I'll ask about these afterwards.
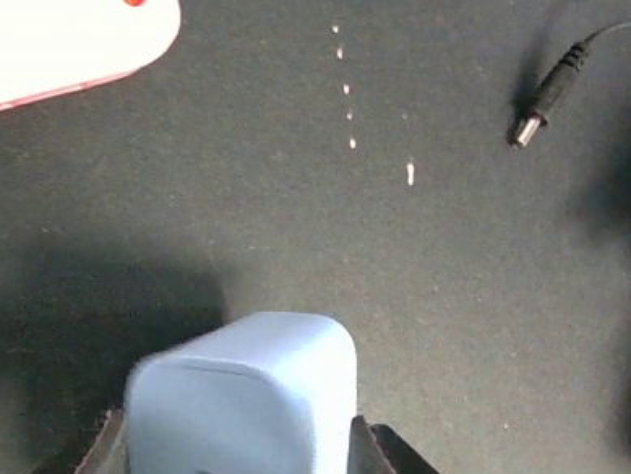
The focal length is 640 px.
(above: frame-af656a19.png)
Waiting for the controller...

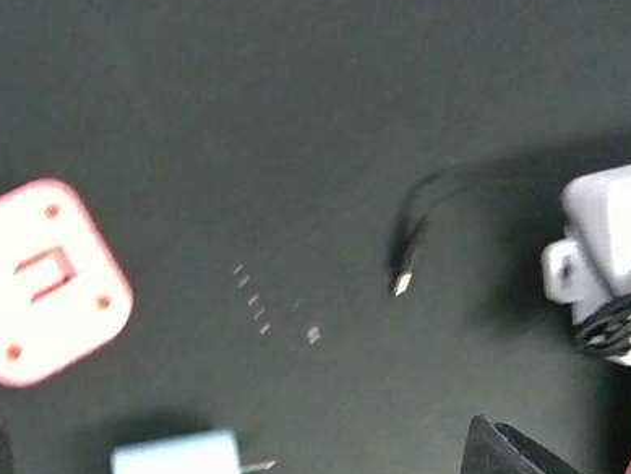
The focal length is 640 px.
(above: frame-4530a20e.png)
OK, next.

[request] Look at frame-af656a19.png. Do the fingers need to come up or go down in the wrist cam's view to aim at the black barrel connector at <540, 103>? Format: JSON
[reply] {"answer": "up"}
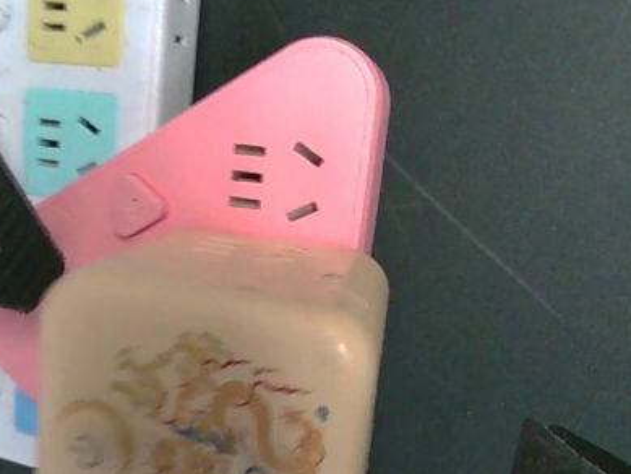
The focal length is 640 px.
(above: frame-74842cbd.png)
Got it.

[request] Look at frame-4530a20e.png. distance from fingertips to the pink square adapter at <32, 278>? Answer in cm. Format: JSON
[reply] {"answer_cm": 15.6}
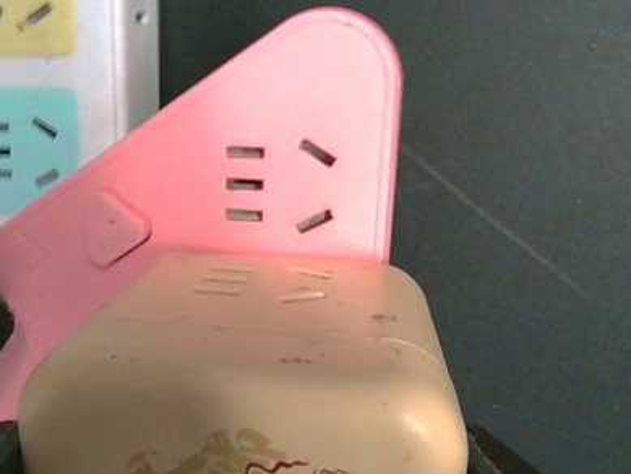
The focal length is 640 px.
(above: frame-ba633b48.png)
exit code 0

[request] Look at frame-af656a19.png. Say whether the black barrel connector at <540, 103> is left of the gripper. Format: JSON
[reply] {"answer": false}
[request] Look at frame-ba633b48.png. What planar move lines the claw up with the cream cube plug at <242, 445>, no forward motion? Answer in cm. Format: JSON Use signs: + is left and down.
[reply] {"left_cm": 0.0, "down_cm": -1.7}
